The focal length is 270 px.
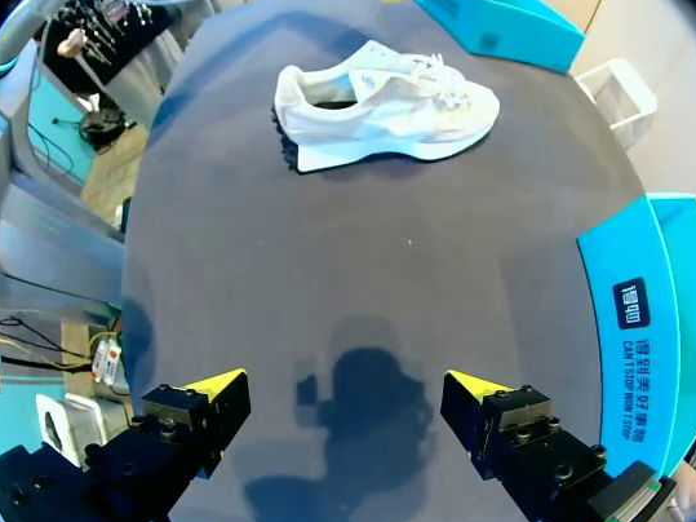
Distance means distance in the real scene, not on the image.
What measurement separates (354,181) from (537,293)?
25.6 centimetres

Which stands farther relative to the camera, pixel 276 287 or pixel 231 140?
pixel 231 140

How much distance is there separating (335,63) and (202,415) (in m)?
0.51

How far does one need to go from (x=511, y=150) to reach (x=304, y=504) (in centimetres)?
52.8

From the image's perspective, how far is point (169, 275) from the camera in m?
0.29

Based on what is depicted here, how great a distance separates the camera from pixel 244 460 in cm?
22.9

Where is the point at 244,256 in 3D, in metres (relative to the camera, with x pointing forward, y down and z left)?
(0.295, -0.006, 0.118)

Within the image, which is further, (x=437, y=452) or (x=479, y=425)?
(x=437, y=452)

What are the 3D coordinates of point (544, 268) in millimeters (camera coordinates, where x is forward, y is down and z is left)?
(268, 5, -239)

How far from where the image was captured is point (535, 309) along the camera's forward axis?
0.26 meters

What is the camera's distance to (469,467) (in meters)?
0.21

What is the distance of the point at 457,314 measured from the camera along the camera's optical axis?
0.860 feet

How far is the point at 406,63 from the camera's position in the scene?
25.8 cm

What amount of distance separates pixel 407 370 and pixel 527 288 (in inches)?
6.61

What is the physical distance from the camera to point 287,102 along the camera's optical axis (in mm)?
233

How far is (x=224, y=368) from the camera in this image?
0.854 ft

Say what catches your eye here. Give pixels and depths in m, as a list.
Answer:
- shoe (380, 102): 0.231 m
